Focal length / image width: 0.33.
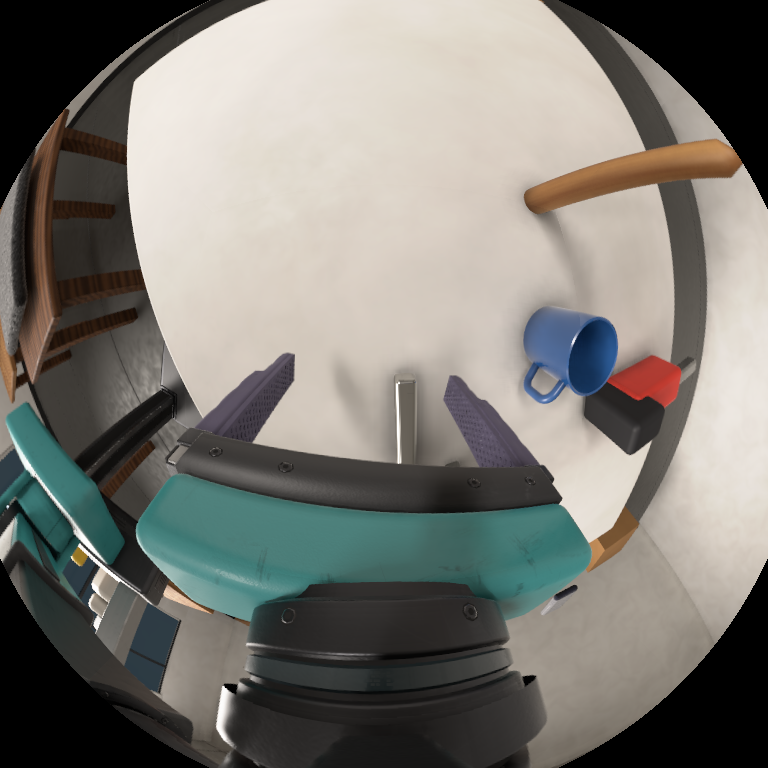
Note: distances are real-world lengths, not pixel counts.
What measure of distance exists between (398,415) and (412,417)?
0.67 inches

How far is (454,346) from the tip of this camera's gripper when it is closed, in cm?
13.4

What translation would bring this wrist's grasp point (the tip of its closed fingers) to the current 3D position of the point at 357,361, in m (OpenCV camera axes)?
(-0.021, -0.021, 0.089)

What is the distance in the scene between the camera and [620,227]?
0.727 ft

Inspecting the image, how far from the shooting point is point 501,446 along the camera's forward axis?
0.387ft

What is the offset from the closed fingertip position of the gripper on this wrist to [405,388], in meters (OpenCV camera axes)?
(0.034, 0.010, 0.077)

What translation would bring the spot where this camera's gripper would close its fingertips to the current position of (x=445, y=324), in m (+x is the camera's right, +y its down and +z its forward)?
(0.082, -0.064, 0.076)

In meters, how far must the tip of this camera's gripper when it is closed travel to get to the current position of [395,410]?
0.103

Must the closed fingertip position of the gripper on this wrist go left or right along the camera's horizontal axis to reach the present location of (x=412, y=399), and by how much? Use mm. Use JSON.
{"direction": "right", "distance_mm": 43}

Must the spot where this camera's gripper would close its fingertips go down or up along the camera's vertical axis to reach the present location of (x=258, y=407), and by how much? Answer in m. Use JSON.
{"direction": "down", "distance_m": 0.018}

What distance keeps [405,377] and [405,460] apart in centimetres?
11.5

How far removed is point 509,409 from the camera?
0.333 m

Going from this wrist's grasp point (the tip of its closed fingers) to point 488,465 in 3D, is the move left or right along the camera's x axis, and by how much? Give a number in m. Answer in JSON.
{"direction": "right", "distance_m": 0.068}

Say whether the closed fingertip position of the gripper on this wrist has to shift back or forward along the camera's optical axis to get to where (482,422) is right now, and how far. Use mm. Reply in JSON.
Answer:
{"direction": "back", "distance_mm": 65}

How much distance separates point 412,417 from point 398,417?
1.7cm

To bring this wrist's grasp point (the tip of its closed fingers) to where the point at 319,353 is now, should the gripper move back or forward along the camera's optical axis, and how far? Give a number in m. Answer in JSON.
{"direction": "forward", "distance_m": 0.083}

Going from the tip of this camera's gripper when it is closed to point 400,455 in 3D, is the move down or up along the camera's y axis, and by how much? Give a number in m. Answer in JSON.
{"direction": "down", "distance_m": 0.099}

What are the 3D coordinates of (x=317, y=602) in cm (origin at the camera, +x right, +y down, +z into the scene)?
(-1.1, 3.7, 3.1)

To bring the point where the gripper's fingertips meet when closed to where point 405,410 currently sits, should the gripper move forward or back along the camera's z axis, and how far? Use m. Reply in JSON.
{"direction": "forward", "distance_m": 0.088}

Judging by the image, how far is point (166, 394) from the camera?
0.790 m
